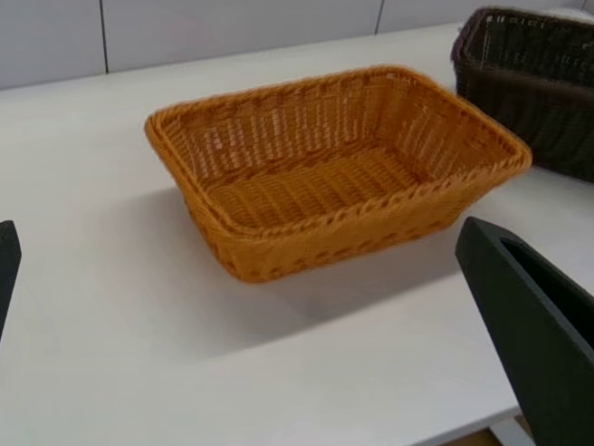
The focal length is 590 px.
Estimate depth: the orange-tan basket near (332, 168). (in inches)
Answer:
Roughly 23.9in.
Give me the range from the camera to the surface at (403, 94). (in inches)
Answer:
Roughly 23.9in.
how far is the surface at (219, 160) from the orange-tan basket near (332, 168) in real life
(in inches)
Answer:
Roughly 4.7in.
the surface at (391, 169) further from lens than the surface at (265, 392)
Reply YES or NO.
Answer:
YES.
